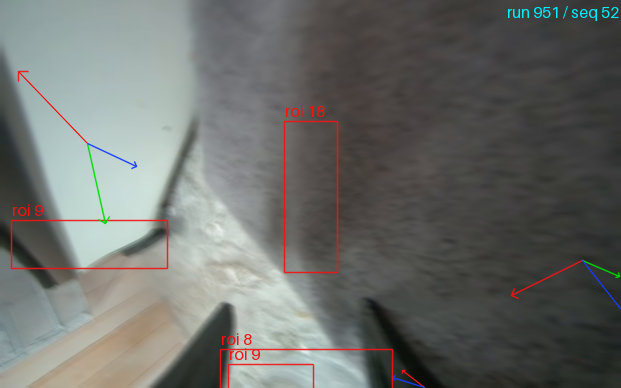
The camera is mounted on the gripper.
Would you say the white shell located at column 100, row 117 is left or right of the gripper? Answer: left
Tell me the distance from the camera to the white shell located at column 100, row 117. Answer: about 10.0cm
